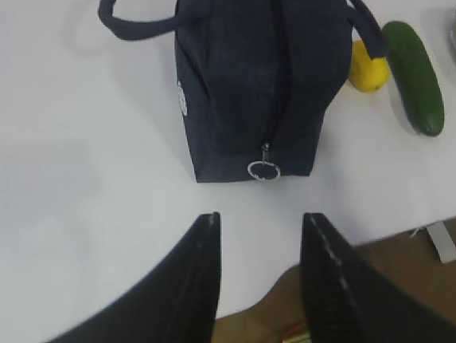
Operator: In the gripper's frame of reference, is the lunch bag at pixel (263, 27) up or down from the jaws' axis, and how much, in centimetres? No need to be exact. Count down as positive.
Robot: -5
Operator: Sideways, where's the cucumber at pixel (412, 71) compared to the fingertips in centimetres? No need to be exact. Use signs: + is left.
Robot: -19
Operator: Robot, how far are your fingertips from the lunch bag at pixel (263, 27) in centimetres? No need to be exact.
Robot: 20
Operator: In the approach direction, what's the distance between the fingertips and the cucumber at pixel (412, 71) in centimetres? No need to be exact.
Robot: 39
